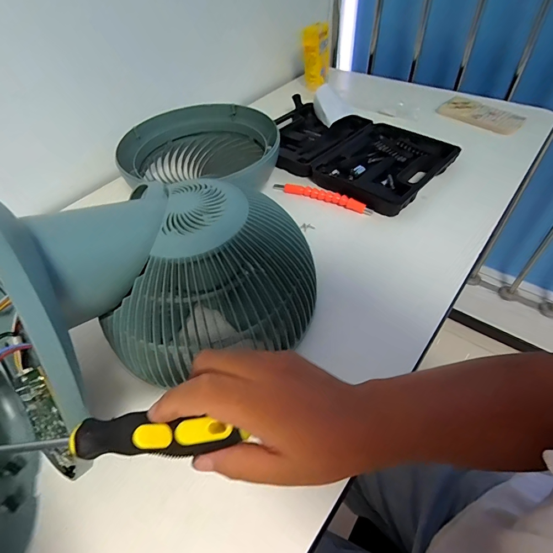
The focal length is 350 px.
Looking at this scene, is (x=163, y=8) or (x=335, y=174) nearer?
(x=335, y=174)

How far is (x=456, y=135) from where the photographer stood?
0.77m

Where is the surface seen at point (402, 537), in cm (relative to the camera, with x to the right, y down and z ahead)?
(17.0, 35.2, 47.0)

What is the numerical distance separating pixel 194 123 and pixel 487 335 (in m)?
1.26

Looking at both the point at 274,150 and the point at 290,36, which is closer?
the point at 274,150

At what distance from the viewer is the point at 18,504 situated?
0.968ft

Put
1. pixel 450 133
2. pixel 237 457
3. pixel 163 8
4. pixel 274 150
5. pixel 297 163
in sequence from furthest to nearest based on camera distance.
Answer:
1. pixel 163 8
2. pixel 450 133
3. pixel 297 163
4. pixel 274 150
5. pixel 237 457

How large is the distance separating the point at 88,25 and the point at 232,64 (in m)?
0.67

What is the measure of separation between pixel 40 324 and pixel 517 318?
4.679 feet

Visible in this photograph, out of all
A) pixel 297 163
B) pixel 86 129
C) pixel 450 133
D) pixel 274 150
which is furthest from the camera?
pixel 86 129

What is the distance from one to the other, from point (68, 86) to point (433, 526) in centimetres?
199.6

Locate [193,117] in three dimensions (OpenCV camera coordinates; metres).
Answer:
(-0.157, -0.300, 0.660)

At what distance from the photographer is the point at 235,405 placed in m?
0.17

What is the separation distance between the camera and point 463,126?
0.74 m

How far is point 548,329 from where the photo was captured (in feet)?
3.89

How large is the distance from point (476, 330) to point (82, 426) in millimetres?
1434

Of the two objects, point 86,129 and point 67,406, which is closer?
point 67,406

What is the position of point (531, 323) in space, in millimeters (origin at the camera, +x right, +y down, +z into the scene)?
(883, 163, 1207)

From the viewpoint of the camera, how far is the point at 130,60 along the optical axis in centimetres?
168.9

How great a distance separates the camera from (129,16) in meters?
1.54

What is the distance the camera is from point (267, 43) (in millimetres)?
1384

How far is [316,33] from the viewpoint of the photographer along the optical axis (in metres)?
0.82

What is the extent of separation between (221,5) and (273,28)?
0.27m
